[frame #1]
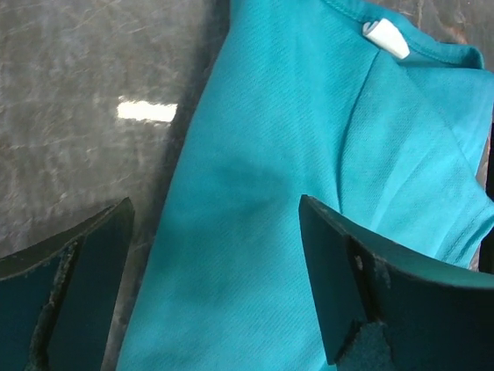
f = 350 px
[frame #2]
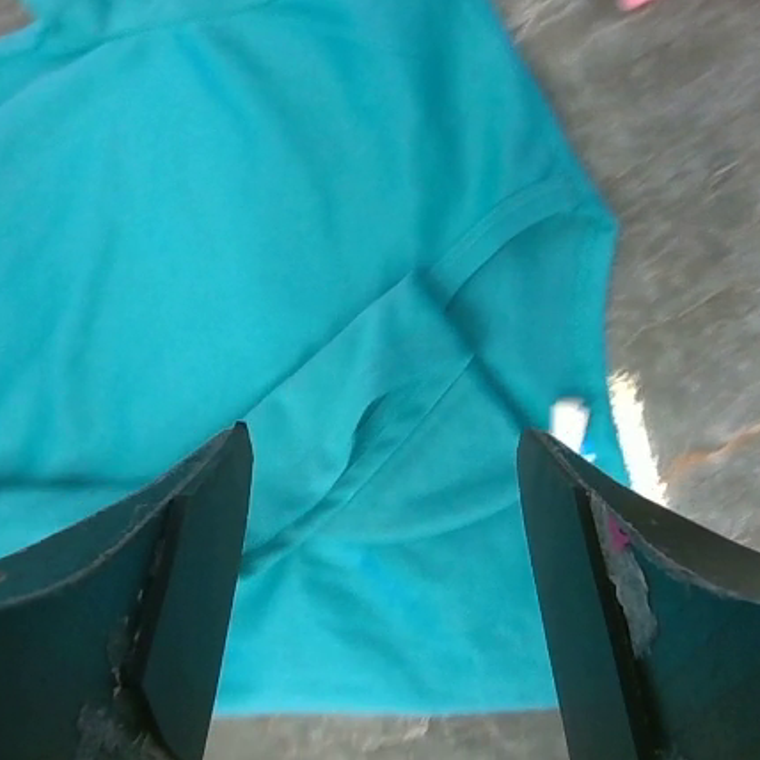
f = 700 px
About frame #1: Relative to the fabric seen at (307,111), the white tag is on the right in the image.
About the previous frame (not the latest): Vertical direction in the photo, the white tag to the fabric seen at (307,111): down.
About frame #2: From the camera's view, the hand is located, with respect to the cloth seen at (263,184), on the right.
